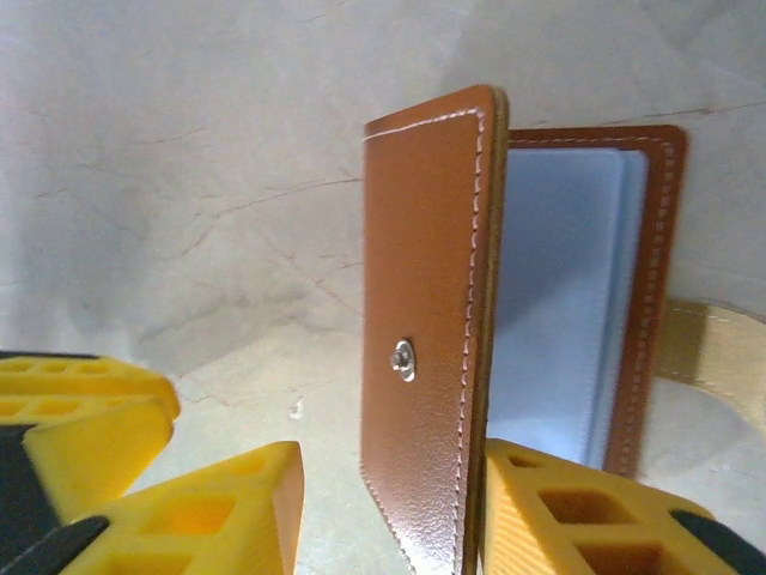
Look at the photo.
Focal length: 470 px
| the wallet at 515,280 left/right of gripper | right |
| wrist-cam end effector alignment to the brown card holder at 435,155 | right by 0.9 cm, up by 5.6 cm |
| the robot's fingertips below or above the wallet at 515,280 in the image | below |
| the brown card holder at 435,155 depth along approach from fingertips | 2.3 cm |
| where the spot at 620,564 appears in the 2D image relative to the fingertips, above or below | below |
